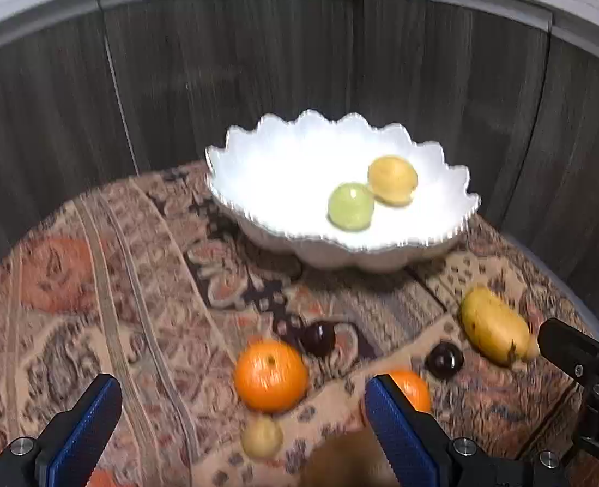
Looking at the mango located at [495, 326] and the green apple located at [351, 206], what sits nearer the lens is the mango.
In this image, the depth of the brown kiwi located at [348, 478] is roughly 13 cm.
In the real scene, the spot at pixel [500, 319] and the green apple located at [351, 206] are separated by 17 cm, point to point.
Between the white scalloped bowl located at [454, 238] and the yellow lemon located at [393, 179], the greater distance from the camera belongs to the yellow lemon.
